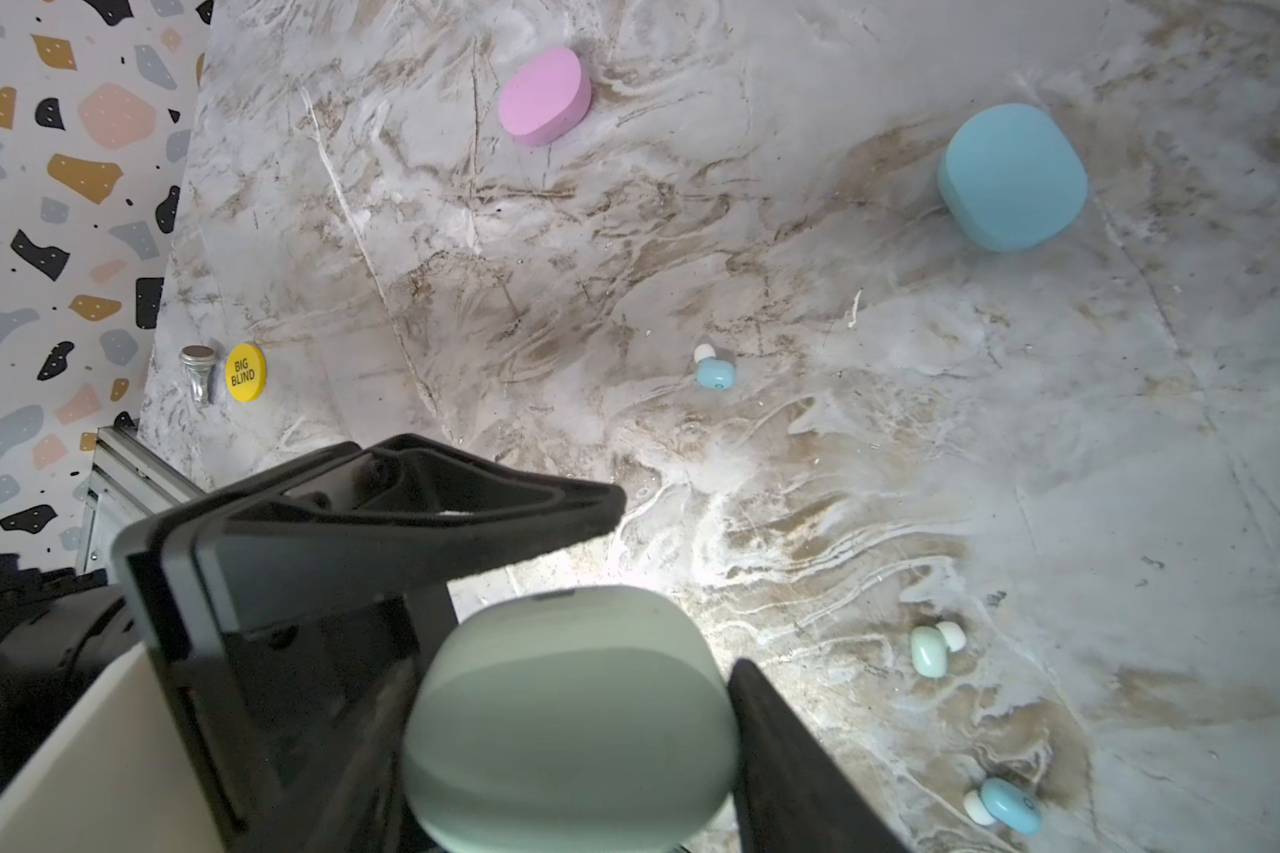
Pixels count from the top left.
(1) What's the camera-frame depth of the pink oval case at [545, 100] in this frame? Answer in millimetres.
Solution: 307 mm.
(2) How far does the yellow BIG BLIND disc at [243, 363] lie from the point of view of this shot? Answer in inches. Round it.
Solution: 18 in.
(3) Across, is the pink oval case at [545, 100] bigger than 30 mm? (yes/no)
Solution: Yes.
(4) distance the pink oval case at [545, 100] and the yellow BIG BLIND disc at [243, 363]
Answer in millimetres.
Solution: 352 mm.
